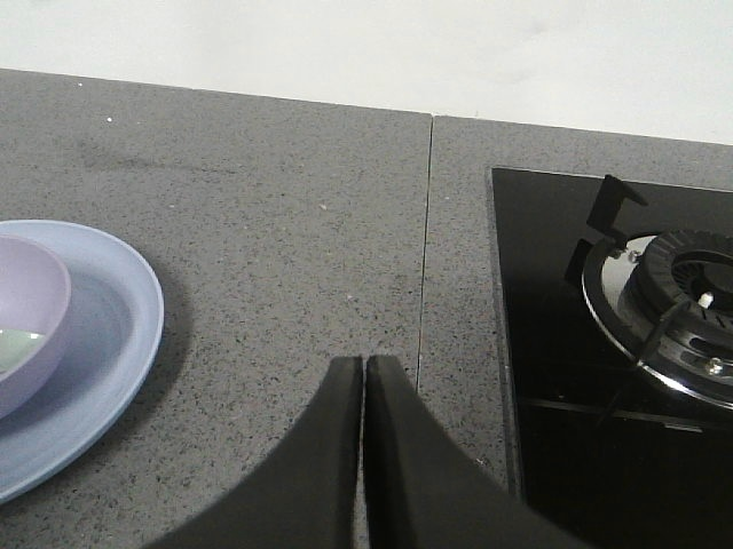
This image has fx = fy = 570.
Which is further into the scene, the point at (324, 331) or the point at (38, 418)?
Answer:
My answer is the point at (324, 331).
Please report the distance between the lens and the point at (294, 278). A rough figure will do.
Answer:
43 centimeters.
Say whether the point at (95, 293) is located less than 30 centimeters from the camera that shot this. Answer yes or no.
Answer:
No.
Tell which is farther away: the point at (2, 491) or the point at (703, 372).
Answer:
That would be the point at (703, 372).
